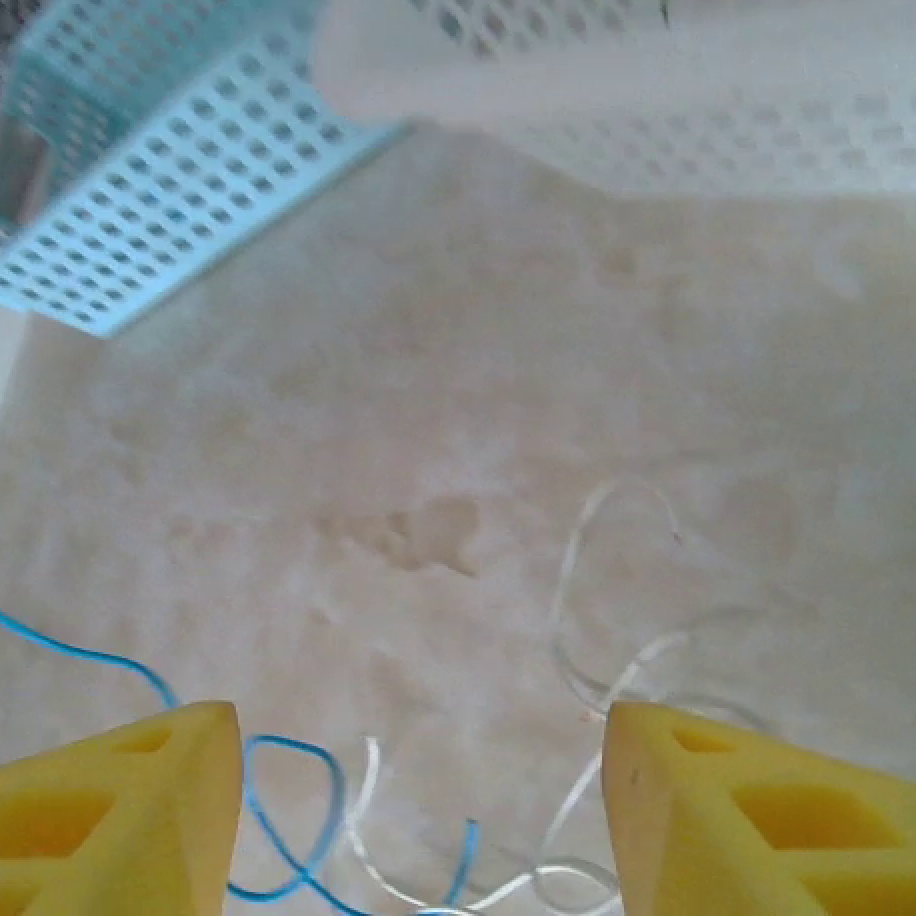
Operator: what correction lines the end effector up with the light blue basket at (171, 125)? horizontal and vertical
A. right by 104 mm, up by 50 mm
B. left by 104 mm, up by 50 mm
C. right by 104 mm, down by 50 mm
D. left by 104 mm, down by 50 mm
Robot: B
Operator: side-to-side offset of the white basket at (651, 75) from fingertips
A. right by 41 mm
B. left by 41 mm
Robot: A
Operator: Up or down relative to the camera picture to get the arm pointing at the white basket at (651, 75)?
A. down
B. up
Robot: B
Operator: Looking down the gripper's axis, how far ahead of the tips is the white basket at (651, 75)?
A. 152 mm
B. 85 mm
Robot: B
